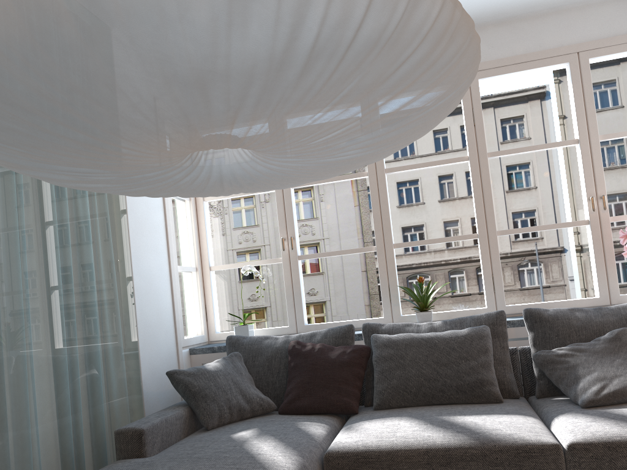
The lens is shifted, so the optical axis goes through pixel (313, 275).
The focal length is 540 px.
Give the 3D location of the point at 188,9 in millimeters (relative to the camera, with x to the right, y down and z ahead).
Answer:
(-206, -441, 897)

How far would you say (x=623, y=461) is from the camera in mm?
2016

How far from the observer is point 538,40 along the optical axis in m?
3.57

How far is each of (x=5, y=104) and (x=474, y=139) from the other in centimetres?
312

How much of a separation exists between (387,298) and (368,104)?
8.54 feet

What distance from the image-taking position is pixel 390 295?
3.75 m

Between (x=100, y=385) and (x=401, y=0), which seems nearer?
(x=401, y=0)

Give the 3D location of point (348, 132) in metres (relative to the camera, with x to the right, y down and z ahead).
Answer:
(0.09, -0.36, 1.36)

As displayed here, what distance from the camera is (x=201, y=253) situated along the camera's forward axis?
4.08 m

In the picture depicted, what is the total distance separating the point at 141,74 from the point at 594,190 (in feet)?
10.7

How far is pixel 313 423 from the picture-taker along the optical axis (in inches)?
107

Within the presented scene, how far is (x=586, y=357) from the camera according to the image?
267cm

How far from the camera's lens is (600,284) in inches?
136

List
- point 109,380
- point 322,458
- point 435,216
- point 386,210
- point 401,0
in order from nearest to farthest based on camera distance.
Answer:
point 401,0 → point 322,458 → point 109,380 → point 386,210 → point 435,216

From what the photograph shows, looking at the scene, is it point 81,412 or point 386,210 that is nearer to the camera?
point 81,412

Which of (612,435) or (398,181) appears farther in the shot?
(398,181)

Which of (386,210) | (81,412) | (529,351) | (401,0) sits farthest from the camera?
(386,210)

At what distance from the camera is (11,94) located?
1059mm

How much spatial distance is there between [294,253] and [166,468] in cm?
204

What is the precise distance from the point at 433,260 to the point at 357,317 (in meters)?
10.3

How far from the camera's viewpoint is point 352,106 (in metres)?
1.23

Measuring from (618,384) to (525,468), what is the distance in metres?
0.72

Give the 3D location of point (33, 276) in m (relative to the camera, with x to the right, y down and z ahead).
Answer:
(-1.23, 0.00, 2.38)
